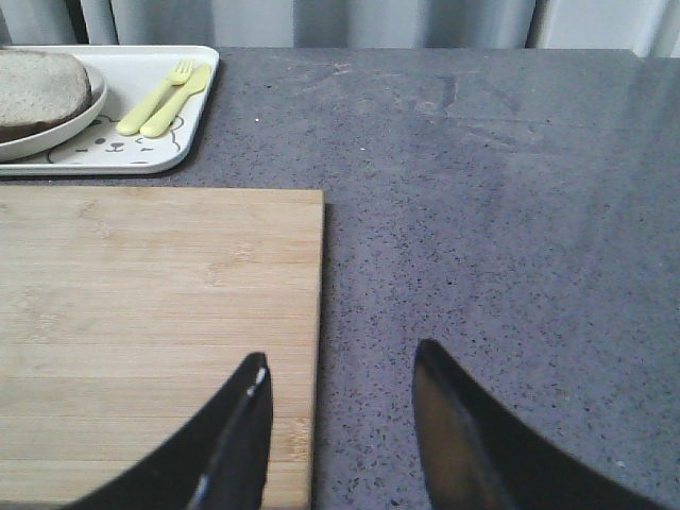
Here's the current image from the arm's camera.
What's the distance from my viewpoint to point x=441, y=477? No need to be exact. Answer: 9 cm
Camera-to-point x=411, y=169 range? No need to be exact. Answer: 46 cm
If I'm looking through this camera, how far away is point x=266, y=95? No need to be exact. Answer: 57 cm
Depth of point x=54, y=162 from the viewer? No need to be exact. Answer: 46 cm
